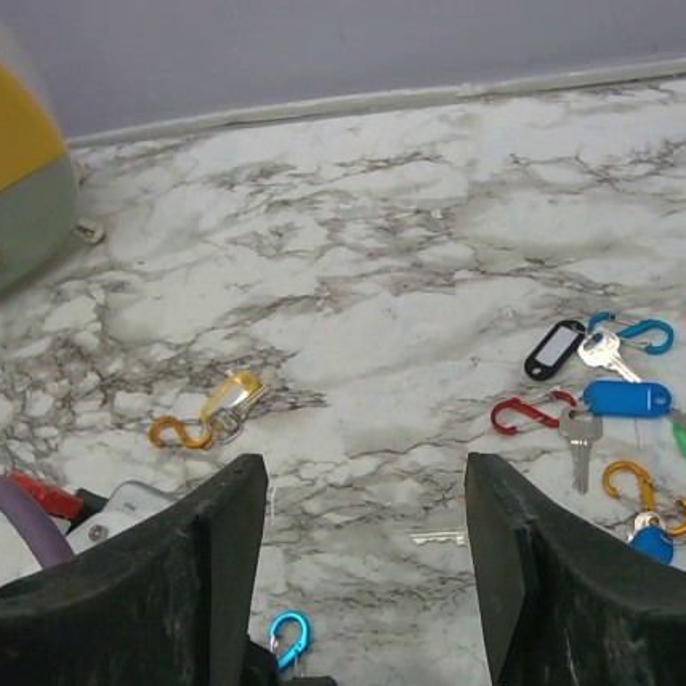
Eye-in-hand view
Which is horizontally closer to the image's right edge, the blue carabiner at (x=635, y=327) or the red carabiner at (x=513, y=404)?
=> the blue carabiner
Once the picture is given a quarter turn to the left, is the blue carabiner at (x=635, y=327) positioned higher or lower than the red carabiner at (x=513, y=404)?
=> higher
